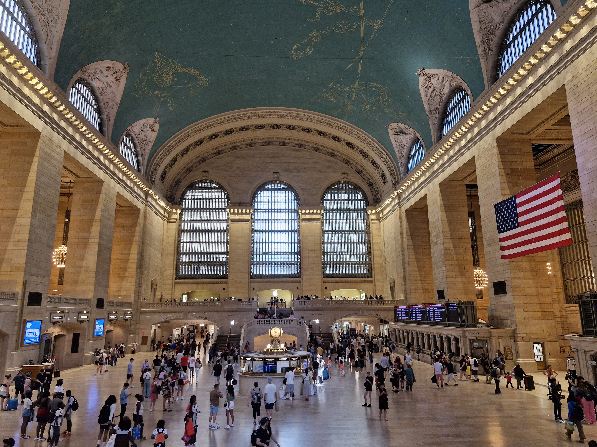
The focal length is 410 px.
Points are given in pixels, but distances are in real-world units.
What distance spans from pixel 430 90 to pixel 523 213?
11333mm

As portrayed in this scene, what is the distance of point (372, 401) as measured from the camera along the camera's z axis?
38.7 feet

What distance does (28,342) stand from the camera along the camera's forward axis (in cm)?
1588

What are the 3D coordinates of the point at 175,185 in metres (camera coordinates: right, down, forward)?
(-11.22, -3.50, 37.44)

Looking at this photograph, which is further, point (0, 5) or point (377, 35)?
point (377, 35)

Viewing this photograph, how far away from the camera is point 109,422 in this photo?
25.5ft

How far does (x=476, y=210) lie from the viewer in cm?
3269

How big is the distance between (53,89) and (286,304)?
23.7 metres

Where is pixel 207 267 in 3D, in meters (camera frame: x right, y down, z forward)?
(-8.28, 4.01, 37.09)

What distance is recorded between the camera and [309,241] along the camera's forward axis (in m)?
37.5

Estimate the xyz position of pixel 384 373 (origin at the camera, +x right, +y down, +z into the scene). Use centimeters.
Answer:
(356, 617, 1684)

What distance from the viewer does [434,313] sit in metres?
20.3

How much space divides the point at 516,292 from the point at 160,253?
27.6 m

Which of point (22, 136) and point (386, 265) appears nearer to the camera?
point (22, 136)

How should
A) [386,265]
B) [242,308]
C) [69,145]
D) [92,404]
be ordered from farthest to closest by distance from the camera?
[386,265] → [242,308] → [69,145] → [92,404]

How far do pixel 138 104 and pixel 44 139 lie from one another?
859 cm

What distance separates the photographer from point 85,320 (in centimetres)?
2117

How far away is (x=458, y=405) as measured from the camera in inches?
430

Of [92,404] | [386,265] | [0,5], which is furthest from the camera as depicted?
[386,265]

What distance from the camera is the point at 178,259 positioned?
121 feet

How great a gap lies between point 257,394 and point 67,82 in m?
17.2

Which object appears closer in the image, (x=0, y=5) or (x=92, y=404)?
(x=92, y=404)

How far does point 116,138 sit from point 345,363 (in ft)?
61.3
